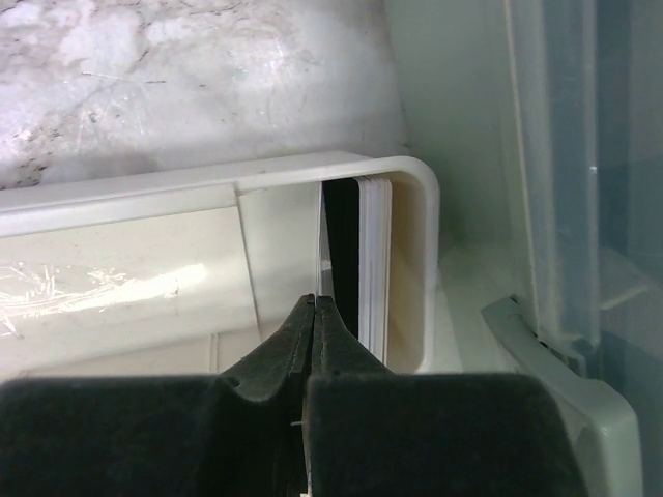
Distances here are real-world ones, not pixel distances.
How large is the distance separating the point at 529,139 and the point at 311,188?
4.63 inches

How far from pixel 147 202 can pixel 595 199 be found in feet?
0.385

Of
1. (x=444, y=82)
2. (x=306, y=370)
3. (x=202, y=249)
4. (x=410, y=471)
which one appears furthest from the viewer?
(x=202, y=249)

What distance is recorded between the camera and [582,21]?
0.236 feet

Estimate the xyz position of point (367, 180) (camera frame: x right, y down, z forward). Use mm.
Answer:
(11, -25, 142)

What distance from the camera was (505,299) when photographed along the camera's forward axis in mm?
132

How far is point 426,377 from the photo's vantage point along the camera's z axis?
33 mm

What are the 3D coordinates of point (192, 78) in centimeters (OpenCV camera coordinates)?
(-5.8, -7.0, 16.4)

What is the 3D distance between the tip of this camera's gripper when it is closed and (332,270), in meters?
0.060

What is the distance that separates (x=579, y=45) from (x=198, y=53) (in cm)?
13.9

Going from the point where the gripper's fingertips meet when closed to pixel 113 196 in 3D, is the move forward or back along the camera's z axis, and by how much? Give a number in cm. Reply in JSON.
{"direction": "back", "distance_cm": 2.6}

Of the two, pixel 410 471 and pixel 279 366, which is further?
pixel 279 366

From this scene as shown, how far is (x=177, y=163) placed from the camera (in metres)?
0.174

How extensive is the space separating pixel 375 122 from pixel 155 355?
15.4 centimetres

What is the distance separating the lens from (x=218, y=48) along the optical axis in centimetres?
16.2

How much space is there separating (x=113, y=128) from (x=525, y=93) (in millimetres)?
154

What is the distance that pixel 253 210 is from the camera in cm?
18.8

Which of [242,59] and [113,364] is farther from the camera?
[113,364]

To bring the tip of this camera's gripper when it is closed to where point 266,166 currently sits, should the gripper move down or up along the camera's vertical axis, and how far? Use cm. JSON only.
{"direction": "up", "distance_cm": 5.2}

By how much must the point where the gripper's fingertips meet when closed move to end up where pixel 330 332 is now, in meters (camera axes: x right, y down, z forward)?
(0.005, 0.001, -0.045)

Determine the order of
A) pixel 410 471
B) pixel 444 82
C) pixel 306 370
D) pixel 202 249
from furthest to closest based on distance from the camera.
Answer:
1. pixel 202 249
2. pixel 444 82
3. pixel 306 370
4. pixel 410 471

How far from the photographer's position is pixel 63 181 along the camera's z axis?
16.6 centimetres

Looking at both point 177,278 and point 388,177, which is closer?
point 388,177

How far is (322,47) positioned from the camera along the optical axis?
0.171m

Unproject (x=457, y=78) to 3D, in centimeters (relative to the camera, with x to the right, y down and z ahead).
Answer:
(3.7, -5.2, 12.2)

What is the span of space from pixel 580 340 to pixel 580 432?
0.072 ft

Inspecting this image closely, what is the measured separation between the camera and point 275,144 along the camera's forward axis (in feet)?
0.592
